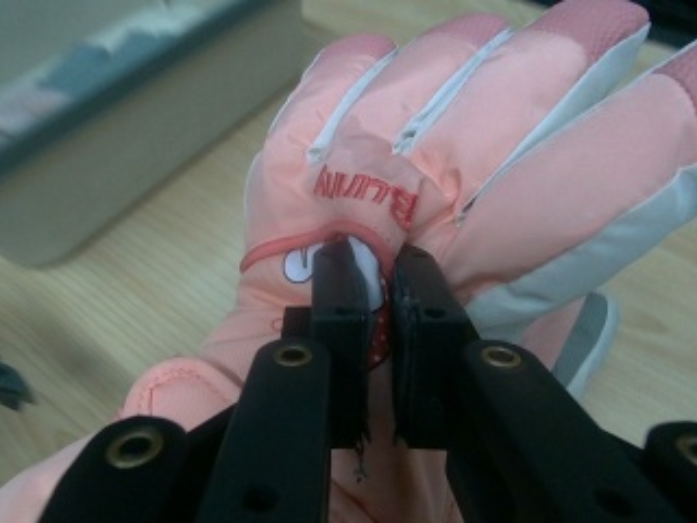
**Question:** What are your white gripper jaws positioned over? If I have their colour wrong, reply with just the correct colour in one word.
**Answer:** Black

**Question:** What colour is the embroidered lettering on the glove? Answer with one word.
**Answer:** Red

**Question:** What's the distance from my viewpoint to the pink glove at pixel (471, 164)? No need to be exact.
**Answer:** Around 12 centimetres

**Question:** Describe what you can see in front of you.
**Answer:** A padded glove with pale panels between its fingers and embroidered lettering lies on a light wood-look surface, with your gripper's jaws positioned over it. An open container with some items inside sits at the upper left.

**Question:** Distance between the surface at (436, 345) and the pink glove at pixel (471, 164) please
No need to be exact.
**Answer:** Around 6 centimetres

**Question:** Out of the surface at (170, 44) and the surface at (441, 406), which one is the farther away?
**Answer:** The surface at (170, 44)

